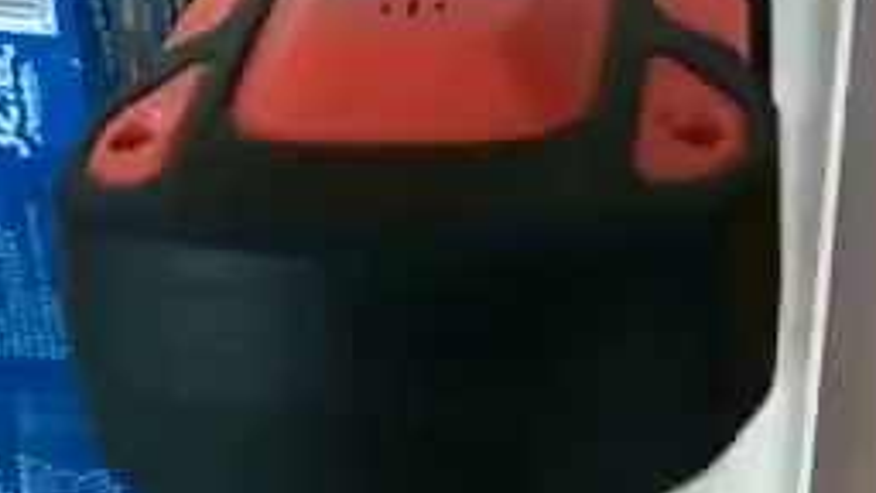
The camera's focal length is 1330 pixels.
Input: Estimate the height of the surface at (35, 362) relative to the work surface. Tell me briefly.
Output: Its height is 5.7 centimeters.
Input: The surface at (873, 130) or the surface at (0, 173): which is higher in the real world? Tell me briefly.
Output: It's the surface at (0, 173).
